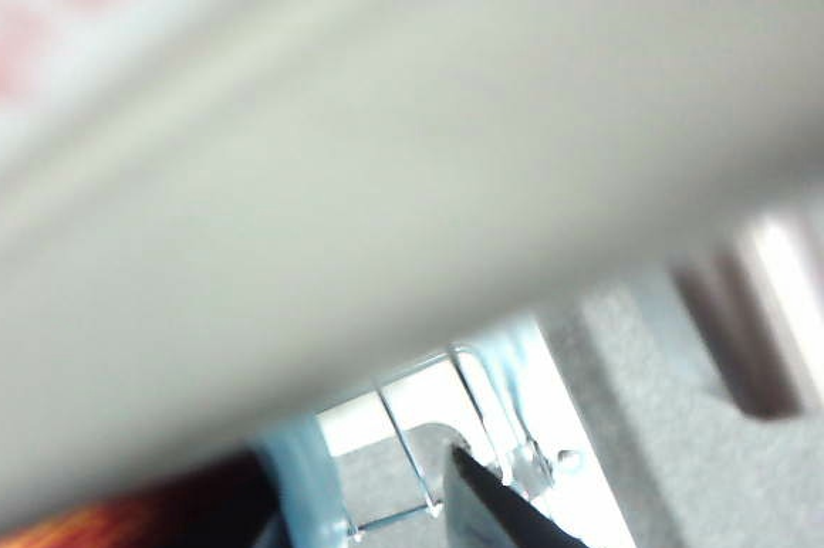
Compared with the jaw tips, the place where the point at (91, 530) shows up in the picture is lower.
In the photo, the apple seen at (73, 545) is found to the left of the gripper.
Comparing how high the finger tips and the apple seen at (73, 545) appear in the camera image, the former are higher.
